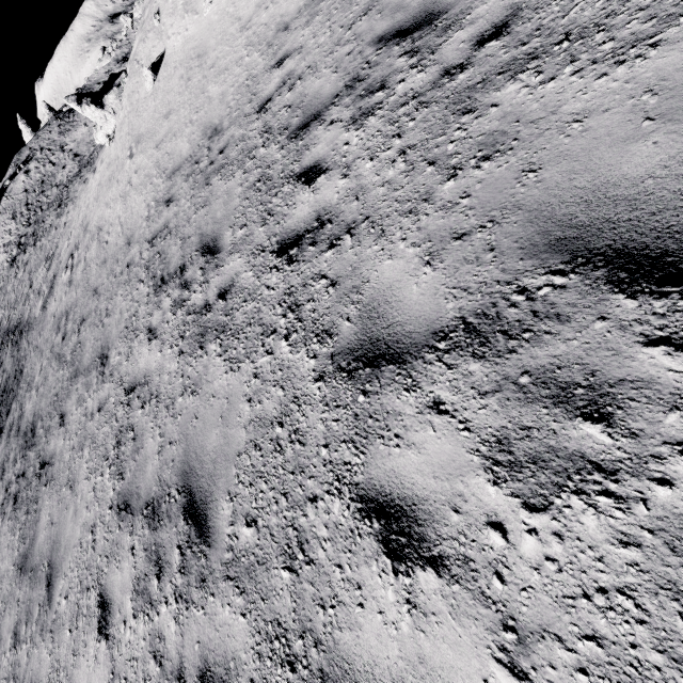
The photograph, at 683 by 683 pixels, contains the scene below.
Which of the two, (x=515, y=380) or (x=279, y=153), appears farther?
(x=279, y=153)

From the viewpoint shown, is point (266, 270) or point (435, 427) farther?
point (266, 270)

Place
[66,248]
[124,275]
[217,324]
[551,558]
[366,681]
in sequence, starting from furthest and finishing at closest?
[66,248], [124,275], [217,324], [366,681], [551,558]

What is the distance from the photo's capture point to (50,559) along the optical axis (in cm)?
568

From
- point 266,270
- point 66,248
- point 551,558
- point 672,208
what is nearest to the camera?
point 551,558

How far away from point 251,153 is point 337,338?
4.83m

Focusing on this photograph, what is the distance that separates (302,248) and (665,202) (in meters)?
3.11

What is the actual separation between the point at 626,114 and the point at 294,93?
5.28m

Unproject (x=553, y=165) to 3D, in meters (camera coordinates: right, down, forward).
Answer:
(1.34, -1.11, 2.16)

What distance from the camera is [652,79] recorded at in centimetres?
194

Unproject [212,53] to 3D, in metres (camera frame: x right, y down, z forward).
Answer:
(-3.58, -8.01, 9.51)

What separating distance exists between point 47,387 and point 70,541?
6.51 m

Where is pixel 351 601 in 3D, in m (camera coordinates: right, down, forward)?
(0.06, 1.58, 2.07)

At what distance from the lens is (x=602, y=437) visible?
152 centimetres

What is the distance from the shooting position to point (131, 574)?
3842 mm

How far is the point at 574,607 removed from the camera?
4.58 ft

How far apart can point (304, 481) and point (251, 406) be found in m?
1.14

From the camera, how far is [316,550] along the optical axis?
238cm

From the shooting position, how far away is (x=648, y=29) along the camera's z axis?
2.08 m

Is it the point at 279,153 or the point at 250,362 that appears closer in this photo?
the point at 250,362

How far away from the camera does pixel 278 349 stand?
3.57m

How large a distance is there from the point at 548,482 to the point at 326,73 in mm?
5975

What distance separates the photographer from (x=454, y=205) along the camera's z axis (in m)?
2.61
